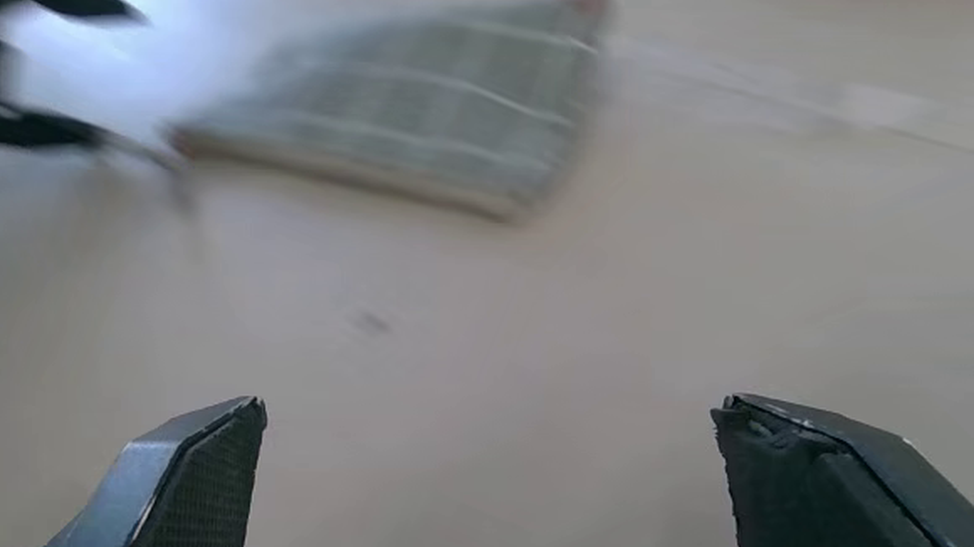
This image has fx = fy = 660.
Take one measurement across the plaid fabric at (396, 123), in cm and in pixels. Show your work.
Real size ≈ 21.3 cm
Edge pixels: (188, 152), (586, 97)
Apparent size = sqrt((586 - 188)^2 + (152 - 97)^2) = 402 px
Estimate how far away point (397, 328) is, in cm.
23.9
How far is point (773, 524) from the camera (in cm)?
8.2
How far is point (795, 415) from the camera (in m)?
0.08
